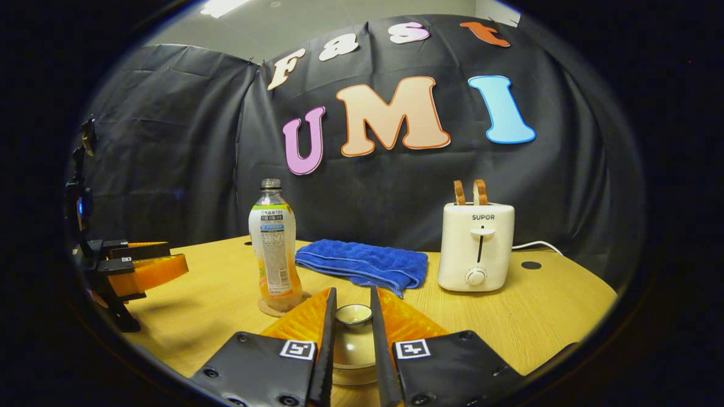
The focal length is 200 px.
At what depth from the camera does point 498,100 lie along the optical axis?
447mm

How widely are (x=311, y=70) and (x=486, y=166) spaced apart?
0.948m

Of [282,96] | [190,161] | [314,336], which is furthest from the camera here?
[282,96]

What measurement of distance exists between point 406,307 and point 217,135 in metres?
1.168

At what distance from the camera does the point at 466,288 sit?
0.921 ft

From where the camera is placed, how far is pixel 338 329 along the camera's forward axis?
97 mm

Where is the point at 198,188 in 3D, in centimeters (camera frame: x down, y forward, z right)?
(-8.6, 72.3, -81.3)

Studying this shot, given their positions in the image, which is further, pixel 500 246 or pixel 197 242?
pixel 197 242

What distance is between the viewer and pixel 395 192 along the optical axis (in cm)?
65.2

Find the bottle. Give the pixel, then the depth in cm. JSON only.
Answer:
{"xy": [274, 248], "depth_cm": 23.7}

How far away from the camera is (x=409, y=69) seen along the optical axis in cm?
56.2

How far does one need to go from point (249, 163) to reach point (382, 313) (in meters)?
1.038

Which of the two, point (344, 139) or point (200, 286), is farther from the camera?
point (344, 139)

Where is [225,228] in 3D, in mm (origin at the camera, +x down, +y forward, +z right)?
(147, 838, -715)

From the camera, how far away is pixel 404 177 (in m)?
0.633

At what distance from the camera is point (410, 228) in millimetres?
647

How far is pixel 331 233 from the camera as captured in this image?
2.568ft

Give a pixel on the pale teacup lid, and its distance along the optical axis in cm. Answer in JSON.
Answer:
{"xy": [351, 345], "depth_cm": 8.1}

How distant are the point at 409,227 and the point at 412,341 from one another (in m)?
0.603
